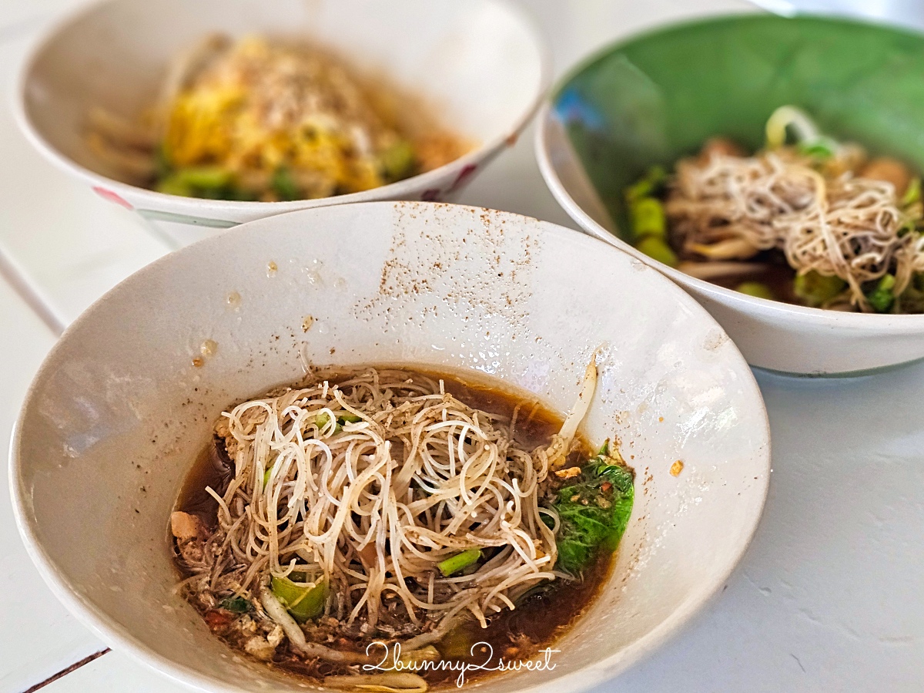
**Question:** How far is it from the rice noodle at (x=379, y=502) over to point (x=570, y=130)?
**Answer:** about 13.9 centimetres

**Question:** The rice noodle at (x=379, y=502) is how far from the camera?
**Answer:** about 22.6 centimetres

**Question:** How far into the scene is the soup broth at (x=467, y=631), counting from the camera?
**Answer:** about 22.0 centimetres

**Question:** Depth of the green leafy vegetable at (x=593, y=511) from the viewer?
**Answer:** about 23.8 centimetres

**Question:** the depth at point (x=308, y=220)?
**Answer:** about 25.8 centimetres

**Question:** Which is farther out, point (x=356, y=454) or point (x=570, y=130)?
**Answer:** point (x=570, y=130)

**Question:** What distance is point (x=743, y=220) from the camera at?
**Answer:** about 31.6 centimetres

